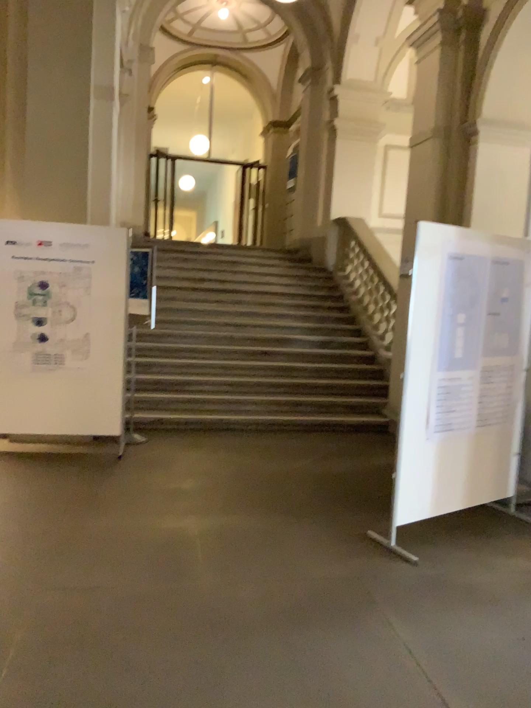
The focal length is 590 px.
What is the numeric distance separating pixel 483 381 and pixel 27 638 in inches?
117

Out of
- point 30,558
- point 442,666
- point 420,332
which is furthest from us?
point 420,332

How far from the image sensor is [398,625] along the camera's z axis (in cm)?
270

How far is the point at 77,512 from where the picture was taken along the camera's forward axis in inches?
150

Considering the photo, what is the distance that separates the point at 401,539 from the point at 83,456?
273 cm

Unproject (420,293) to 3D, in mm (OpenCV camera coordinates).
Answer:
(901, -344, 3475)

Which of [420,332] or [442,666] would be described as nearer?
[442,666]

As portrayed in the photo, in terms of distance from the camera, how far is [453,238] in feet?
11.7

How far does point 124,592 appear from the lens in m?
2.86

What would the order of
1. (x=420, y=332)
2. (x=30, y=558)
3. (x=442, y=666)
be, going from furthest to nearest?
1. (x=420, y=332)
2. (x=30, y=558)
3. (x=442, y=666)

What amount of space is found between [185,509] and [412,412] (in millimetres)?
1625

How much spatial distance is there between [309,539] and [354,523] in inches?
16.9

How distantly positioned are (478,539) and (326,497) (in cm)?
107

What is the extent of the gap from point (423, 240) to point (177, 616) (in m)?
2.46

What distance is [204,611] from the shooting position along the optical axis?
2727 millimetres

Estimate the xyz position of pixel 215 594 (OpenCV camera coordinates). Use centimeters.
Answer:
(-25, 118, 288)

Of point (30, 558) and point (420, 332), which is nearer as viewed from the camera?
point (30, 558)

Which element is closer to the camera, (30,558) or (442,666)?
(442,666)

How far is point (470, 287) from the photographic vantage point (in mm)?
3674

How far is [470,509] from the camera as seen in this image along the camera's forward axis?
4.21 metres

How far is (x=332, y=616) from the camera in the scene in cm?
273

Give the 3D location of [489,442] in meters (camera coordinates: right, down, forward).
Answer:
(1.50, 0.61, 4.00)

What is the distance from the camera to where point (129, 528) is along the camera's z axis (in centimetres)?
359
